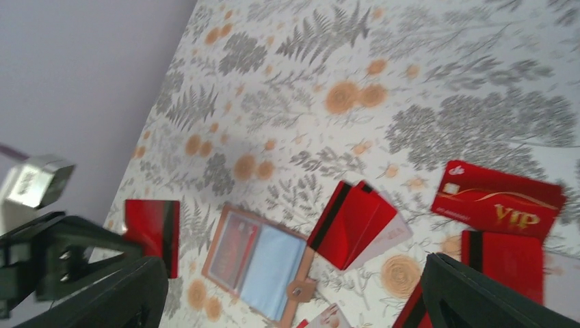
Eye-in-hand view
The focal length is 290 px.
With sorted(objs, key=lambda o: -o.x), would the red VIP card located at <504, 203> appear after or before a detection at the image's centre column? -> before
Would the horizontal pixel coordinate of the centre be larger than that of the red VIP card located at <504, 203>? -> no
